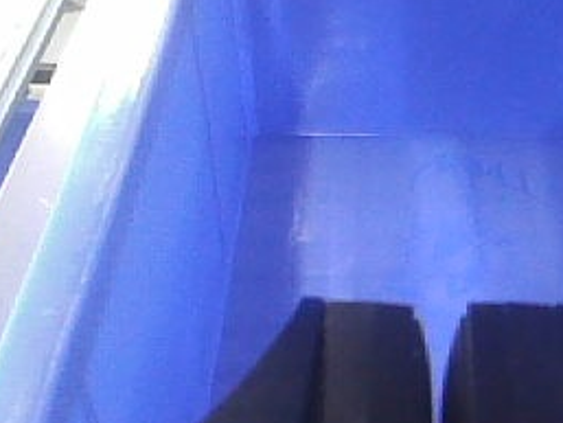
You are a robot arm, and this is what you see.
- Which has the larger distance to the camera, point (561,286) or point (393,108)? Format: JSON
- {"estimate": "point (393,108)"}
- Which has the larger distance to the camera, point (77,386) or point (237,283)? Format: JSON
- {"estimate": "point (237,283)"}
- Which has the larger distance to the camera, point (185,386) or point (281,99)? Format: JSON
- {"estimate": "point (281,99)"}
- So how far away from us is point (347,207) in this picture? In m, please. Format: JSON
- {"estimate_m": 0.581}
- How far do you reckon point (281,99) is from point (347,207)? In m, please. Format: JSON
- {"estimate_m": 0.078}
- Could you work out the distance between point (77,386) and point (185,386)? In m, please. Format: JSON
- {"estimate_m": 0.139}
